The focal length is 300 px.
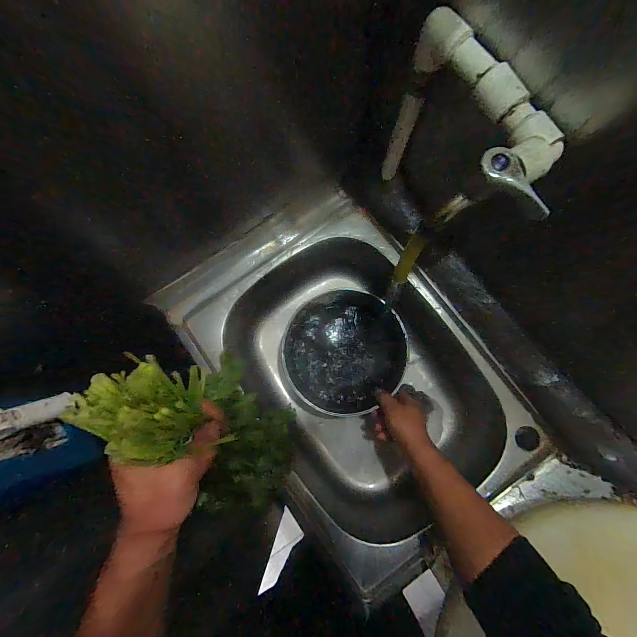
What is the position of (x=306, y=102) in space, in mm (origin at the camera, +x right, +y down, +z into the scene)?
(-20, -345, 484)

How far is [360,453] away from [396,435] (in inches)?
8.41

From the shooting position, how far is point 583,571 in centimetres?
40.7

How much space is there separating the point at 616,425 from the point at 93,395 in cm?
65.2

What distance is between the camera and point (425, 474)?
42.0cm

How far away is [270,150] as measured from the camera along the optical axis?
508 mm

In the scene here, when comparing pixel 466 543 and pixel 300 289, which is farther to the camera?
pixel 300 289

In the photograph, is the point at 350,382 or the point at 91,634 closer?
the point at 91,634

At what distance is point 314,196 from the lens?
56.0 centimetres

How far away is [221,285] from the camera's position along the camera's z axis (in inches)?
22.07

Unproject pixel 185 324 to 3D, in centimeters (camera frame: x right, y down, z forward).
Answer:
(-24.4, 1.1, 55.3)

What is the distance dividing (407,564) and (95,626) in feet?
1.375

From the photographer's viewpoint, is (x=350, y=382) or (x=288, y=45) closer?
(x=288, y=45)

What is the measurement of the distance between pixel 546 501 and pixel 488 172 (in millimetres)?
507

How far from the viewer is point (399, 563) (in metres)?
0.476

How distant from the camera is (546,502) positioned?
46.4cm

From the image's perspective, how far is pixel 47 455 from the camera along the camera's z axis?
435 millimetres

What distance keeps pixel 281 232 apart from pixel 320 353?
0.276 meters

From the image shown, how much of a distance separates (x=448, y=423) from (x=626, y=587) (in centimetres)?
32.2

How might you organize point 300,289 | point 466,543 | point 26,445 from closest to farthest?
point 466,543 → point 26,445 → point 300,289

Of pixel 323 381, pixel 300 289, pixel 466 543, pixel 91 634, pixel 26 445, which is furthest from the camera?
pixel 300 289

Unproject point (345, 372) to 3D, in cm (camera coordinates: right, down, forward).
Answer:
(6.1, 12.0, 67.9)

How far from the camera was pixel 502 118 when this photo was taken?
0.278 meters
